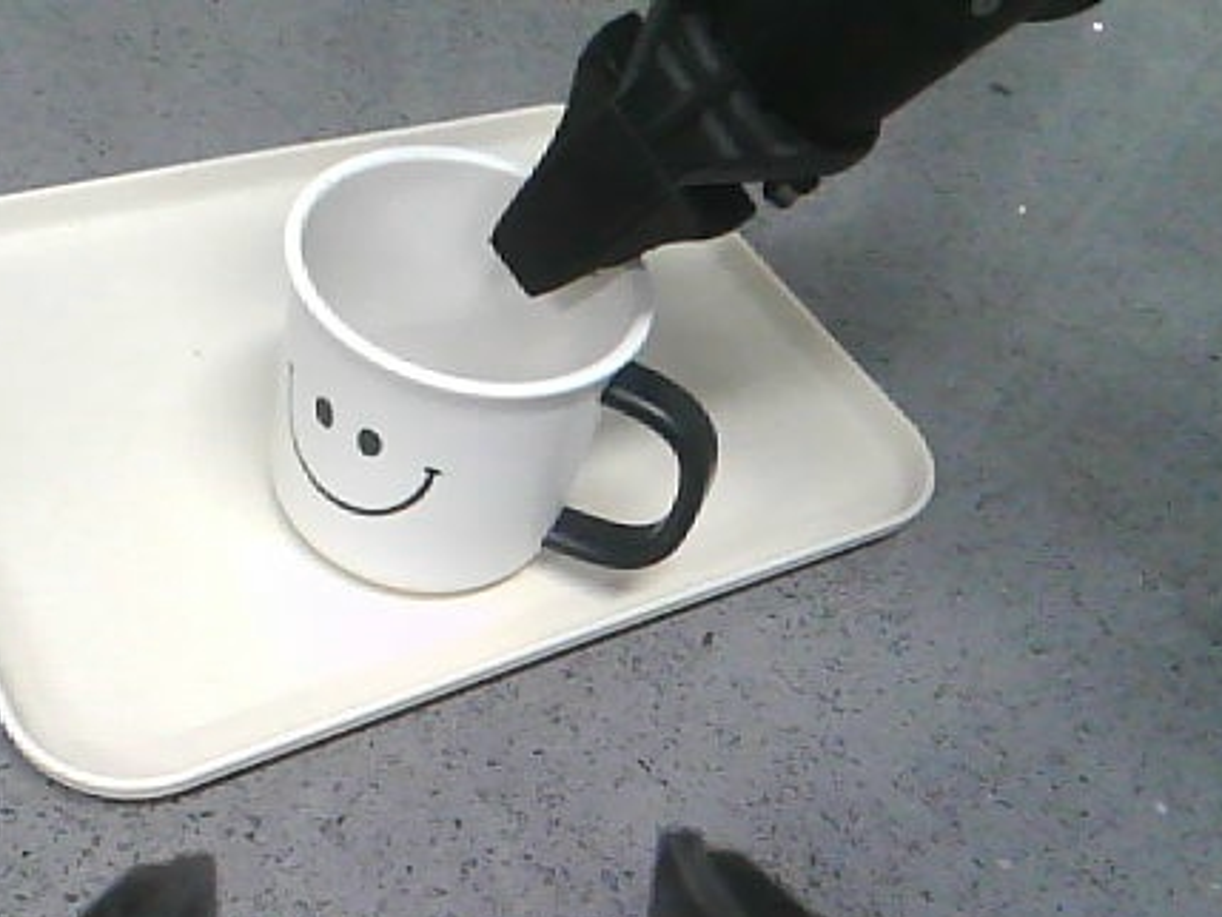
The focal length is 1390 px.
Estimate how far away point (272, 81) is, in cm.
54.0
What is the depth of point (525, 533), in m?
0.38
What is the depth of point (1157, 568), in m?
0.47
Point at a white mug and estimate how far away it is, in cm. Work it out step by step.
Pixel: (448, 397)
Endpoints: (283, 360), (675, 384)
Size in pixels = sqrt((675 - 283)^2 + (384 - 360)^2) = 393 px
Physical size ≈ 9.9 cm
Distance = focal length * physical size / size in pixels = 1390 * 9.9 / 393 = 35.0 cm
